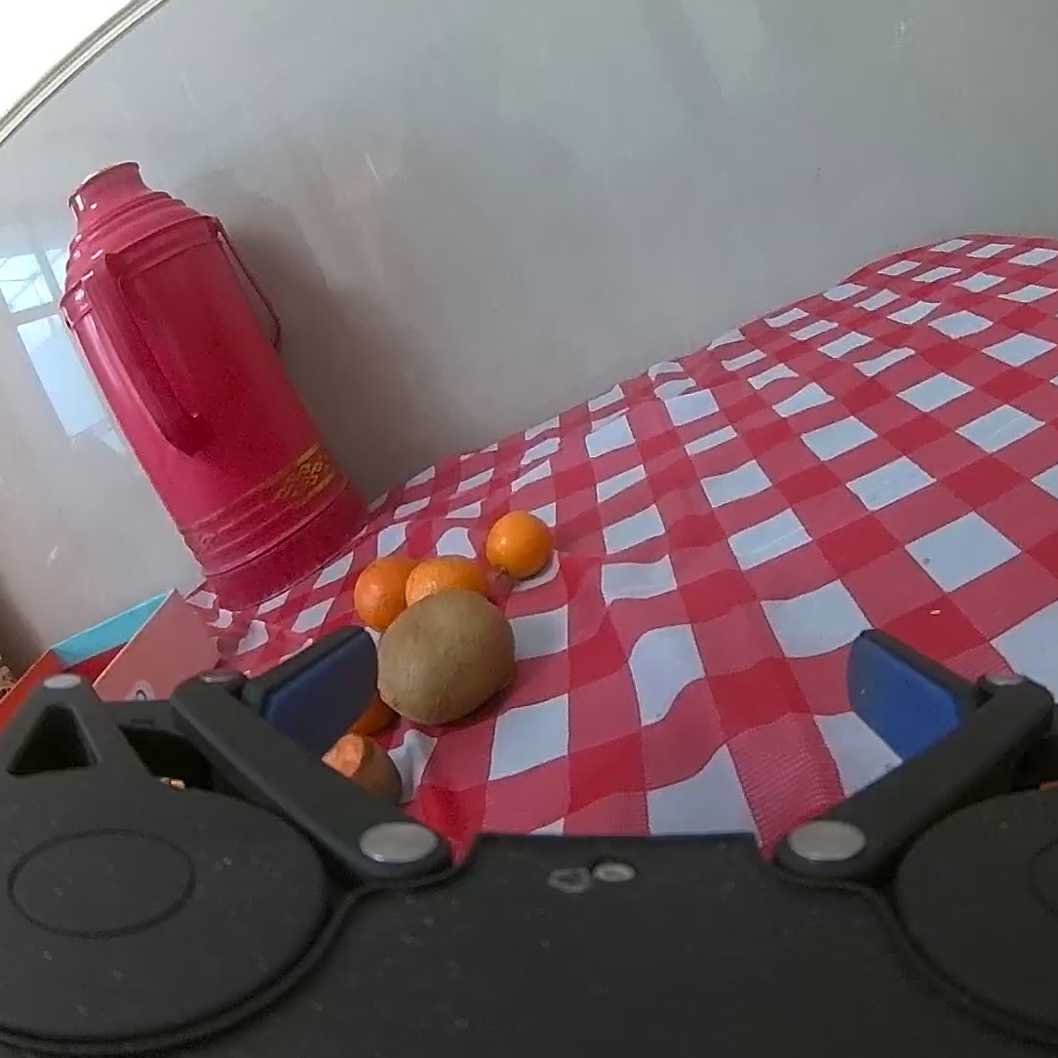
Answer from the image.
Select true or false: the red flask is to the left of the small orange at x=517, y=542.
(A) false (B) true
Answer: B
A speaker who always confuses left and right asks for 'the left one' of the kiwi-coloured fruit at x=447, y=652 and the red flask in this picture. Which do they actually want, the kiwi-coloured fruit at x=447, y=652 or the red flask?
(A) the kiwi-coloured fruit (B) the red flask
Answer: A
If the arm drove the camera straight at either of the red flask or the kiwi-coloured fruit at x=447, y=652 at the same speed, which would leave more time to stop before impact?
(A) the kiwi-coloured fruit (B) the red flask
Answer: B
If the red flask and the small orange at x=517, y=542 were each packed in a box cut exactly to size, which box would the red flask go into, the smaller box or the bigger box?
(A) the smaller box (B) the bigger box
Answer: B
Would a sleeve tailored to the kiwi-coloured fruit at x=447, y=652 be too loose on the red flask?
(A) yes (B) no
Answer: B
